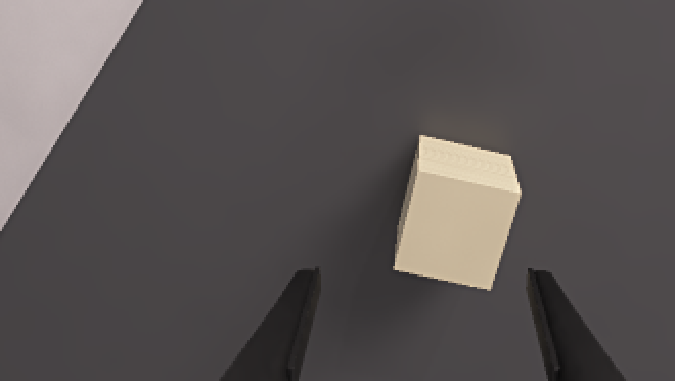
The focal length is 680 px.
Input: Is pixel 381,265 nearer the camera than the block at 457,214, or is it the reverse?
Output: The block at 457,214 is closer to the camera.
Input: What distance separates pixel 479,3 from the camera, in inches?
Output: Around 9.9 in.
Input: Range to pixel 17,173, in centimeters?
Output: The camera is 30.9 cm from pixel 17,173.
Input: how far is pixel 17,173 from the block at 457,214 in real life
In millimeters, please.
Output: Roughly 189 mm.
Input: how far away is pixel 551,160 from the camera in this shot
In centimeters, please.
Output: Close to 27.2 cm.
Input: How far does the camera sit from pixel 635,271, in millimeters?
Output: Around 287 mm.
